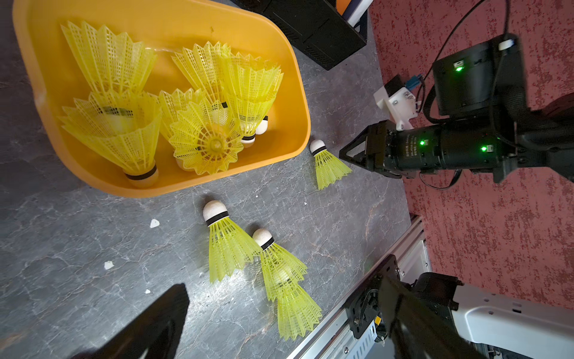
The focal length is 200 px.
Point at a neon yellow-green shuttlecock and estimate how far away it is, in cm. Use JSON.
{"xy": [116, 62], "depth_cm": 16.8}
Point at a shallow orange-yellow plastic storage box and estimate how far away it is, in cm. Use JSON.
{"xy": [170, 24], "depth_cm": 20.6}
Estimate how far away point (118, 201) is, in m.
0.198
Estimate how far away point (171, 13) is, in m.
0.196
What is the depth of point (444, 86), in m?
0.222
